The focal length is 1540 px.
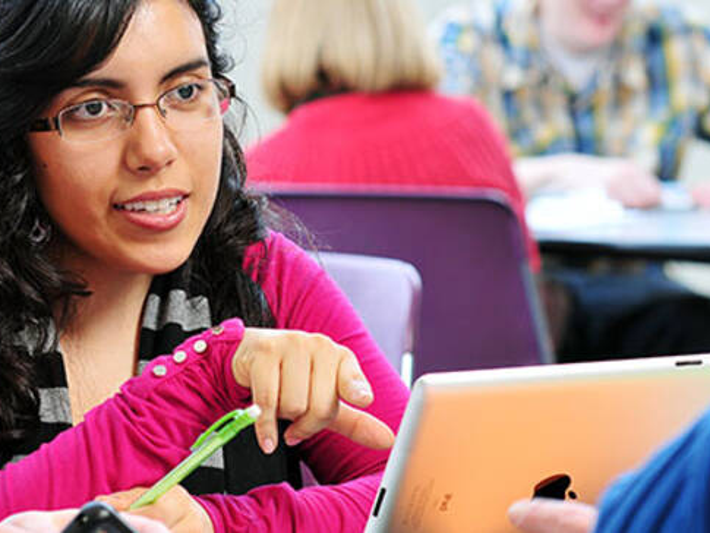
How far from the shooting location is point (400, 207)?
262cm

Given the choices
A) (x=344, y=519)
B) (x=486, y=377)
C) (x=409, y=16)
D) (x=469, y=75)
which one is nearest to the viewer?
(x=486, y=377)

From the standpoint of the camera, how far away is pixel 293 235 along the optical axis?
5.99 ft

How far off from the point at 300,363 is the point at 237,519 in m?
0.14

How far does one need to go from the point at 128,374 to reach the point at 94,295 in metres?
0.09

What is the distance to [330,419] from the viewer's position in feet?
4.17

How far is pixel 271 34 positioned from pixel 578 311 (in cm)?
117

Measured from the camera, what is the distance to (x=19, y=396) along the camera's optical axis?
57.6 inches

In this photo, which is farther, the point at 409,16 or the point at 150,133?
the point at 409,16

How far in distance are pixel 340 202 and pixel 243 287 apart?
1.01 meters

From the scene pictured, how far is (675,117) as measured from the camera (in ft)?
14.2

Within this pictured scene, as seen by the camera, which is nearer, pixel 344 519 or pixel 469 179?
pixel 344 519

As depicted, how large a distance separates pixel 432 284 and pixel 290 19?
65cm

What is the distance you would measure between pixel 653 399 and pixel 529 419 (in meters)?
0.12

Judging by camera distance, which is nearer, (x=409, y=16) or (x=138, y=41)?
(x=138, y=41)

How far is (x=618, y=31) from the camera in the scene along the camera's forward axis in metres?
4.30

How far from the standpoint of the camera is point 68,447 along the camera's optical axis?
1.33 meters

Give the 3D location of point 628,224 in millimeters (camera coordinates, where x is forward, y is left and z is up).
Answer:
(3351, -593, 90)

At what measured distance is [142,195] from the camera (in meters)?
1.48

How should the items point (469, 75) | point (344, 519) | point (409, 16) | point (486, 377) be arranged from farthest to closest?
point (469, 75), point (409, 16), point (344, 519), point (486, 377)

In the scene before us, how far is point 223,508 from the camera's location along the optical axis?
129 centimetres

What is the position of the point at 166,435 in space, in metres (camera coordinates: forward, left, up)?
(1.32, 0.16, -0.14)

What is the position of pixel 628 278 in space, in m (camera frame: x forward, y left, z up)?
(3.91, -0.69, -0.03)
